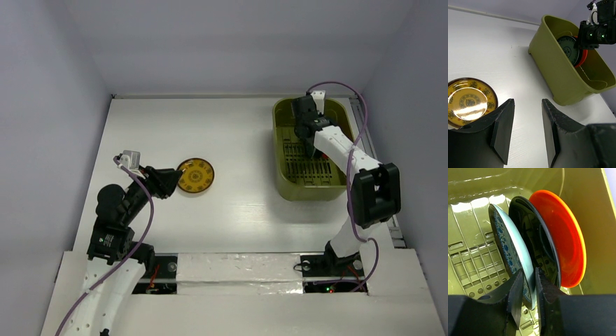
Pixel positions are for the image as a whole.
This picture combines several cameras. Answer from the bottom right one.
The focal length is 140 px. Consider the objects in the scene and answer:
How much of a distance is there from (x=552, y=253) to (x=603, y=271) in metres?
0.115

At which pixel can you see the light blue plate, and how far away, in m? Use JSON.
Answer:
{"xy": [507, 245], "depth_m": 0.213}

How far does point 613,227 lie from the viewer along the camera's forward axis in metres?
0.165

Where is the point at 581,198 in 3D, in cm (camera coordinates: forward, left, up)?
(19.3, -6.9, 7.6)

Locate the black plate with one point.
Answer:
(533,238)

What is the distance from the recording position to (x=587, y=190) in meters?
0.179

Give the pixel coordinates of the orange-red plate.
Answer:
(561, 238)

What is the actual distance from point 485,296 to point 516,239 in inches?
2.76

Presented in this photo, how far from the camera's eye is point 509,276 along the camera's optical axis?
10.40 inches

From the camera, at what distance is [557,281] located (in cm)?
15.2

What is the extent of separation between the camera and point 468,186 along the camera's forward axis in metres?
0.216

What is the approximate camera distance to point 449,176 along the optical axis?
0.184m

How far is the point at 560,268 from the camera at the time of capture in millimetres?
142

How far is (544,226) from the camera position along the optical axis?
136mm

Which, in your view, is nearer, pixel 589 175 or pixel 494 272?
pixel 589 175

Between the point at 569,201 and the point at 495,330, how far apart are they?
0.207 metres

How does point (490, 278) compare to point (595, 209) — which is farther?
point (490, 278)

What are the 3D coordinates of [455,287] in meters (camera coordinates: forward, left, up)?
(0.237, 0.131, -0.061)

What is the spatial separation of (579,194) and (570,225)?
0.218 ft
